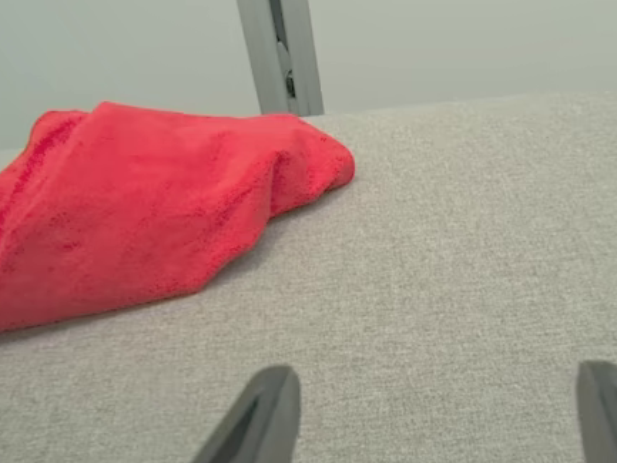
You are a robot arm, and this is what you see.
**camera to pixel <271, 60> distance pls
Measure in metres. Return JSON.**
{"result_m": 0.895}

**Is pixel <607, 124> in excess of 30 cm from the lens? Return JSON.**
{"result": true}

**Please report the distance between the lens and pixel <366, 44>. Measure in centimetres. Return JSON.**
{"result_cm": 87.8}

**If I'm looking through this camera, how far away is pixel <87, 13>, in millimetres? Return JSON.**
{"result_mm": 879}

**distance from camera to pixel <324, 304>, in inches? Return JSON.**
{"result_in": 11.8}

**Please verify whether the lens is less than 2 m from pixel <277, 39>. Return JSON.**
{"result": true}

